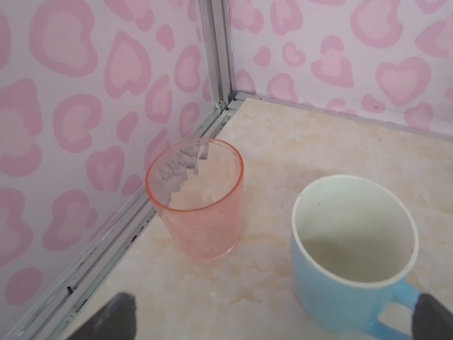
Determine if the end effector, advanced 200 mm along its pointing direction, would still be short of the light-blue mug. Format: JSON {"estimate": false}
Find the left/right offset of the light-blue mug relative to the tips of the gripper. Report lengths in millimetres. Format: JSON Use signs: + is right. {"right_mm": 77}
